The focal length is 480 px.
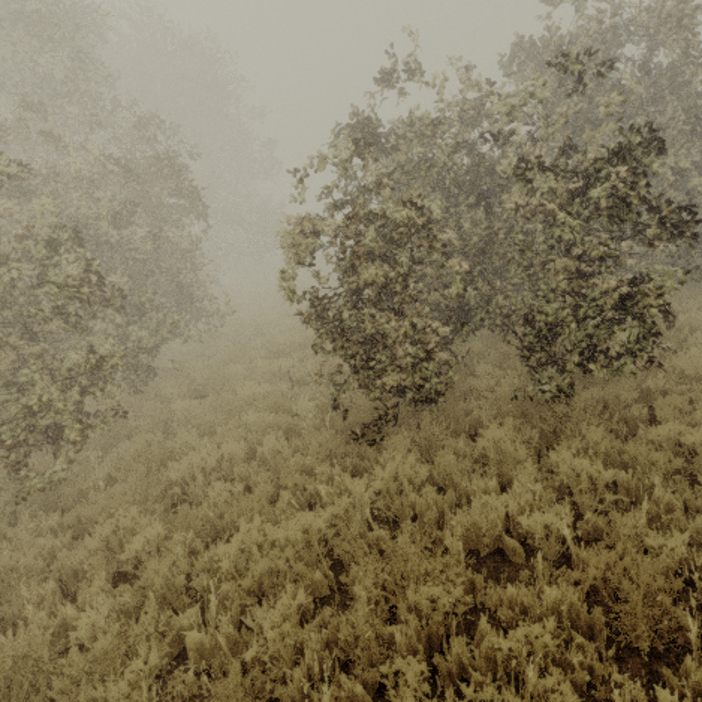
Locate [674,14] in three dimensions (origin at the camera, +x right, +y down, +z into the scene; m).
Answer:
(5.68, -5.92, 7.62)

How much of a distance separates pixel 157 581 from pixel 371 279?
349 centimetres

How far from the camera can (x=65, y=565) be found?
17.7 ft

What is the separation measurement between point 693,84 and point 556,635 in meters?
10.4

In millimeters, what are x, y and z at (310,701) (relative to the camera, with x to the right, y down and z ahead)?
(-275, 2469, 3675)

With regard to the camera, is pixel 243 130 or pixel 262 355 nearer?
pixel 262 355

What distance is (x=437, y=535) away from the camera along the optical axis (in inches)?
194

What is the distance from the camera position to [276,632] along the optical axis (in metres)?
4.01

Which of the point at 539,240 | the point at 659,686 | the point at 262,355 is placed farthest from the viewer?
the point at 262,355

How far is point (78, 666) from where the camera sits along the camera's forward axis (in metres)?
4.02

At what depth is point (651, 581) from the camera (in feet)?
11.4

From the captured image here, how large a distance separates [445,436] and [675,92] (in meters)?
9.21

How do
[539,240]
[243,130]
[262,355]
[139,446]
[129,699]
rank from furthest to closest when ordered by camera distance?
[243,130]
[262,355]
[139,446]
[539,240]
[129,699]

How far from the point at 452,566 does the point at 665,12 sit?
9841mm

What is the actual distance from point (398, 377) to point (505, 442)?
1.51 metres

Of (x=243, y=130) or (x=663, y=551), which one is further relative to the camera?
(x=243, y=130)

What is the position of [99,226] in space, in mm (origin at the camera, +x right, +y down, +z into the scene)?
(-4897, -2465, 9461)

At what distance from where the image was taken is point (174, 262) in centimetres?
1206

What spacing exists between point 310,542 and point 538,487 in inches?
95.9

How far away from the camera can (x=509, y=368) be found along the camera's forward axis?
841cm

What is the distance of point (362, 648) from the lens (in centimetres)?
384

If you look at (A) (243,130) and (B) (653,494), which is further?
(A) (243,130)

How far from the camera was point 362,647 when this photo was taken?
368 cm
